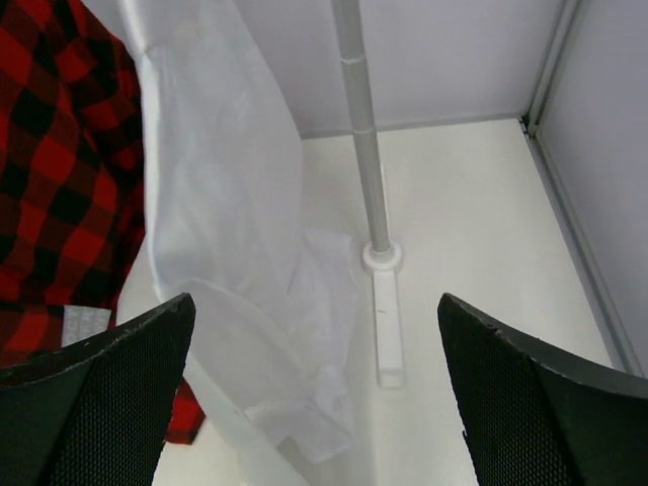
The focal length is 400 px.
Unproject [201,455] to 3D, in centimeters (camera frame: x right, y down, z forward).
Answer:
(-14.8, 25.3, 47.7)

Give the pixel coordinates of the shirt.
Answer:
(224,203)

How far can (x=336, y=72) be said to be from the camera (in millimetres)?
690

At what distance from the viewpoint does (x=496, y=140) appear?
69.9cm

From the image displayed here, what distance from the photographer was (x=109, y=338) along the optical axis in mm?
98

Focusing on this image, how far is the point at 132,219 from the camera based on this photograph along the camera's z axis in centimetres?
63.5

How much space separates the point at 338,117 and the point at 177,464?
62.5 centimetres

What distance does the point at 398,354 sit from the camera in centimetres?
49.3

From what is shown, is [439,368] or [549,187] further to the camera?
[549,187]

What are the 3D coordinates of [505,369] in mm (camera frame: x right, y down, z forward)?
(45, 30, 96)

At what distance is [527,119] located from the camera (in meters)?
0.735

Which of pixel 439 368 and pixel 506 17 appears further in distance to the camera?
pixel 506 17

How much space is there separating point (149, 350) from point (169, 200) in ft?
0.389

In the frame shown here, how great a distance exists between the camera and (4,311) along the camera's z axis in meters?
0.377

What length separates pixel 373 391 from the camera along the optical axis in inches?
19.24

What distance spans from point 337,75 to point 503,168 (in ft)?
1.071

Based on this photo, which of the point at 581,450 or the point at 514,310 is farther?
the point at 514,310

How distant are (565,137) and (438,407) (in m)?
0.467
